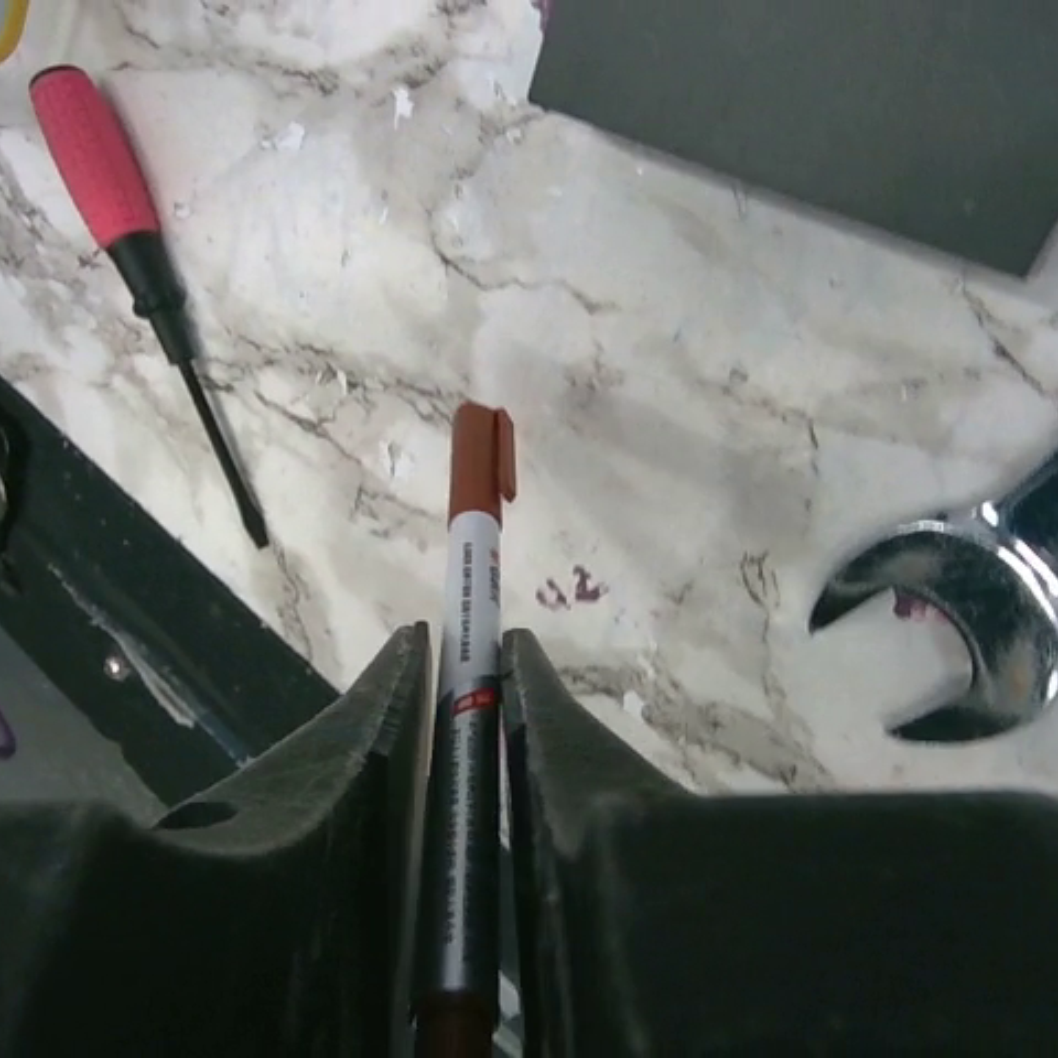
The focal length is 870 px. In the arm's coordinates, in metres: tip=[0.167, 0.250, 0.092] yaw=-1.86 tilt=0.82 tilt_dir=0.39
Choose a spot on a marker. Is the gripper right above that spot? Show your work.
Marker: pixel (457, 931)
Spot straight below the gripper: (658, 543)
Gap right in the image ≈ 0.032 m (measured parallel to the ground, though from here the point appears left of the landing spot)
Gap up in the image ≈ -0.012 m
Image right, in the arm's axes = (cos(yaw), sin(yaw)) = (cos(-1.86), sin(-1.86)) = (-0.285, -0.958)
Image up, in the arm's axes = (-sin(yaw), cos(yaw)) = (0.958, -0.285)
Move = gap right * image right + gap up * image up = 0.032 * (-0.285, -0.958) + (-0.012) * (0.958, -0.285) = (-0.021, -0.027) m
New position = tip + move = (0.167, 0.250) + (-0.021, -0.027) = (0.146, 0.223) m
Distance to move = sqrt((-0.021)^2 + (-0.027)^2) = 0.034 m
Lined up (within 0.02 m)? 0.034 >= 0.02, so no
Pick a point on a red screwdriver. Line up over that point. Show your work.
Red screwdriver: pixel (84, 133)
Spot straight below the gripper: (658, 543)
Gap right in the image ≈ -0.186 m
Gap up in the image ≈ 0.112 m
Image right, in the arm's axes = (cos(yaw), sin(yaw)) = (cos(-1.86), sin(-1.86)) = (-0.285, -0.958)
Image up, in the arm's axes = (-sin(yaw), cos(yaw)) = (0.958, -0.285)
Move = gap right * image right + gap up * image up = -0.186 * (-0.285, -0.958) + 0.112 * (0.958, -0.285) = (0.160, 0.146) m
New position = tip + move = (0.167, 0.250) + (0.160, 0.146) = (0.327, 0.396) m
Distance to move = sqrt(0.160^2 + 0.146^2) = 0.217 m
Lined up before moving (within 0.02 m)? 0.217 >= 0.02, so no
